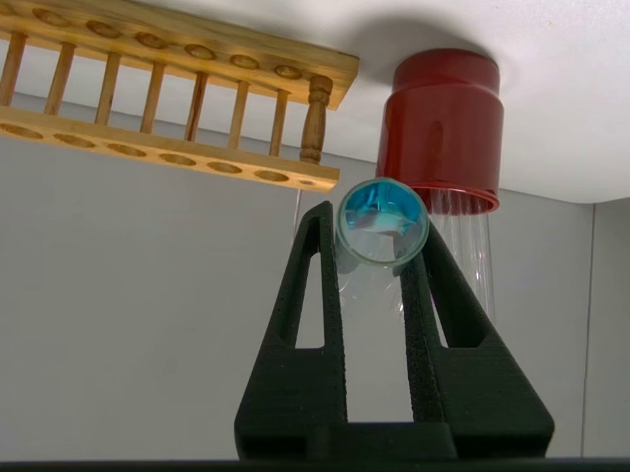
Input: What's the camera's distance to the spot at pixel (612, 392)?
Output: Around 55.7 cm
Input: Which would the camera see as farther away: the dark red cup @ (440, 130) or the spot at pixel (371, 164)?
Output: The spot at pixel (371, 164)
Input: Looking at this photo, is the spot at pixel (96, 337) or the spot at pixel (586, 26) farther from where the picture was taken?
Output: The spot at pixel (96, 337)
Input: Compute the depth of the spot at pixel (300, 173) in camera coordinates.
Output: Around 26.3 cm
